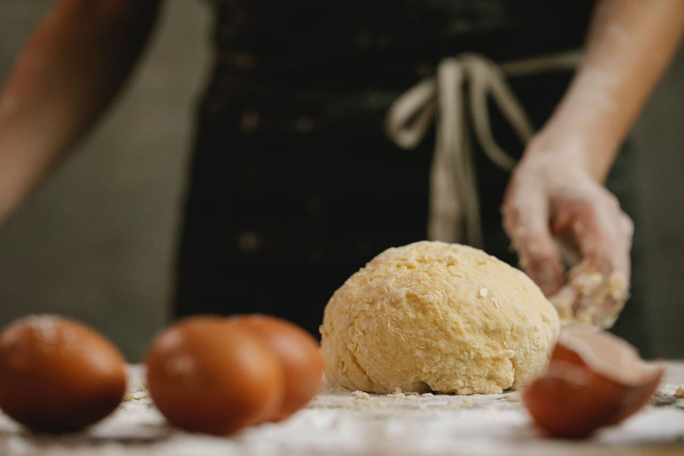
Question: Next: overall length of the pale yellow dough near x=437, y=323.
A) 8.1 centimetres
B) 4.9 centimetres
C) 13.6 centimetres
Answer: C

Question: Is the tied apron bow near x=461, y=130 more than 40 centimetres wide, edge to edge?
A) No
B) Yes
Answer: A

Question: Where along the depth axis is the pale yellow dough near x=437, y=323, counting from the camera?
A) 62.9 centimetres
B) 41.0 centimetres
C) 96.6 centimetres
D) 26.7 centimetres
Answer: A

Question: Not the pixel distance, the real one: how far is the tied apron bow near x=461, y=130 from the pale yellow dough near x=437, y=323?
A) 56.5 centimetres
B) 16.0 centimetres
C) 30.1 centimetres
Answer: C

